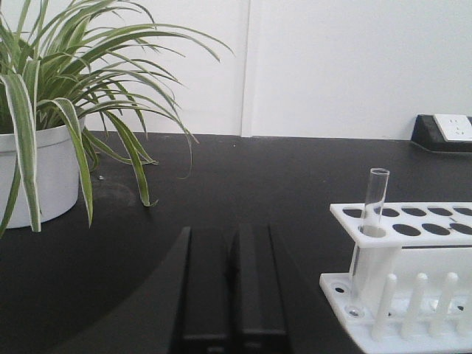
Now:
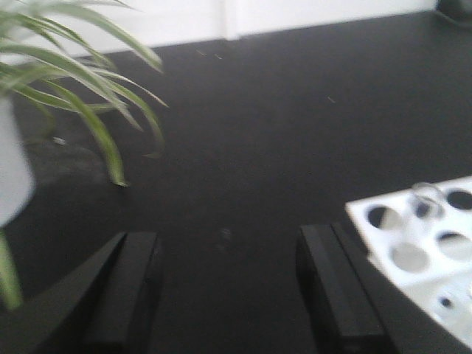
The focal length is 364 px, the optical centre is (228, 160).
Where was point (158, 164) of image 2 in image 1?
[181, 200]
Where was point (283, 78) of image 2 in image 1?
[286, 164]
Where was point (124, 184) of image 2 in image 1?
[153, 205]
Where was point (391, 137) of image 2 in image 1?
hidden
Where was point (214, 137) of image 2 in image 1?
[228, 190]
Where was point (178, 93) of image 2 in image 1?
[200, 162]
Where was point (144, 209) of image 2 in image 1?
[167, 224]
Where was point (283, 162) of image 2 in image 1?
[282, 211]
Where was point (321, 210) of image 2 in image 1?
[311, 241]
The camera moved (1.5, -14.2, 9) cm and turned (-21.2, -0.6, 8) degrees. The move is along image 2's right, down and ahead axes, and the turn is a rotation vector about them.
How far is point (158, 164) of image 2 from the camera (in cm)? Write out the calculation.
Same point in image 1: (181, 200)
Lens distortion: small
Without the rotation = (181, 200) rotated by (21.2, 0.6, -8) degrees = (180, 70)
Shift in y = 70 - 164 = -94 px
Pixels from centre = 70 - 160 = -90 px
Depth = (focal length × move down - pixels from centre × move ahead) / shift = (364 × (-14.2) - (-90) × 9) / (-94) = (-5168.8 - (-810)) / (-94) = -4358.8 / (-94) = 46.4 cm
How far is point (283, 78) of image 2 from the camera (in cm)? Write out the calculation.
Same point in image 1: (286, 164)
Lens distortion: small
Without the rotation = (286, 164) rotated by (21.2, 0.6, -8) degrees = (284, 14)
Shift in y = 14 - 78 = -64 px
Pixels from centre = 14 - 160 = -146 px
Depth = (focal length × move down - pixels from centre × move ahead) / shift = (364 × (-14.2) - (-146) × 9) / (-64) = (-5168.8 - (-1314)) / (-64) = -3854.8 / (-64) = 60.2 cm
